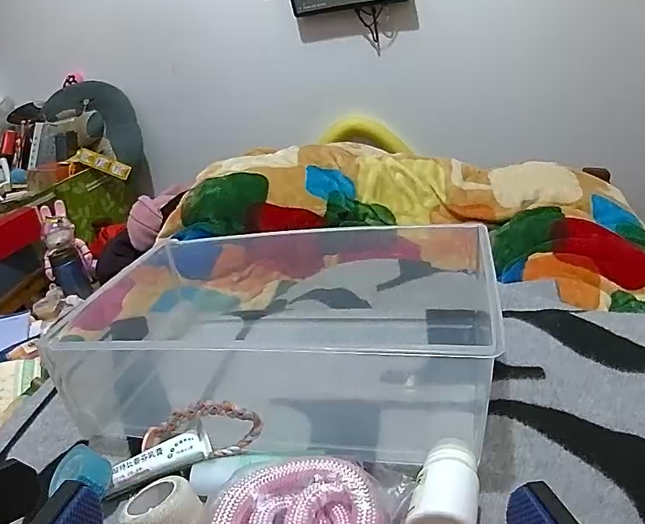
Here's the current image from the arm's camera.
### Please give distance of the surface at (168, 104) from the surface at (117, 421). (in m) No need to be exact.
Roughly 1.81 meters.

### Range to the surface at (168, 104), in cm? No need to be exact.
I'd say 184 centimeters.

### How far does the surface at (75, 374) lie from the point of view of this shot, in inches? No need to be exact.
Roughly 10 inches from the viewpoint.

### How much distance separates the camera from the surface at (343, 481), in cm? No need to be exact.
It's about 19 centimeters away.

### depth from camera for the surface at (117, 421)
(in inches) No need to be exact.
It's 11 inches away.

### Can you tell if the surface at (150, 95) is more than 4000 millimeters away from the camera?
No

